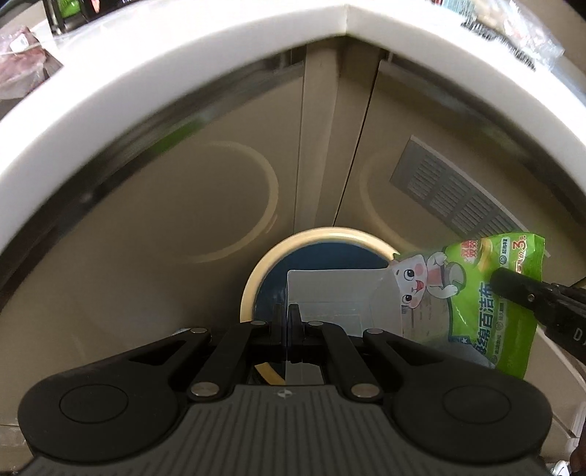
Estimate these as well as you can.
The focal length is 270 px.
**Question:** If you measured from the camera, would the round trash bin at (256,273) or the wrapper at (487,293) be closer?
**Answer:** the wrapper

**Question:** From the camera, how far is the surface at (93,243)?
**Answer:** 6.6 inches

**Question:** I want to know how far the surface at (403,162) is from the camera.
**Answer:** 12.4 inches

